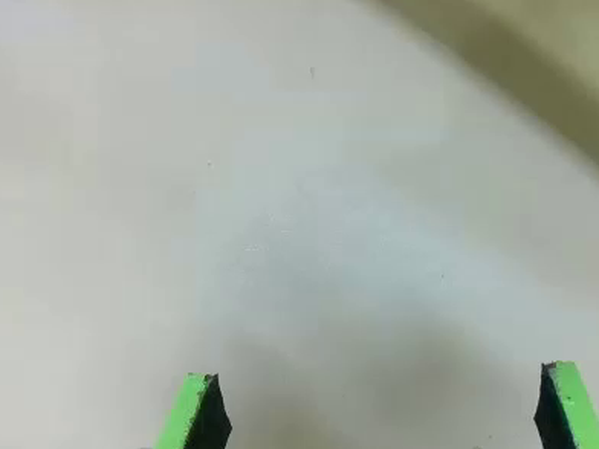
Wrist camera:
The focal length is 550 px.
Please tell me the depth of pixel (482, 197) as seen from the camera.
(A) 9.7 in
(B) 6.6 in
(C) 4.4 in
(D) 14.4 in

A

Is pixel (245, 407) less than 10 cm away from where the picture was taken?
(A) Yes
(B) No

B

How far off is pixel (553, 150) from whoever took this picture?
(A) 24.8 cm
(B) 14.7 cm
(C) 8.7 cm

A

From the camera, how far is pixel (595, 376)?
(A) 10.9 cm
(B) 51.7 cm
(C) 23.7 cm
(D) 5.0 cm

C

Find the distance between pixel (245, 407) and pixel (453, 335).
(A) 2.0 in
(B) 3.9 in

B

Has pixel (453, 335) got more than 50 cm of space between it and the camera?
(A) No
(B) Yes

A

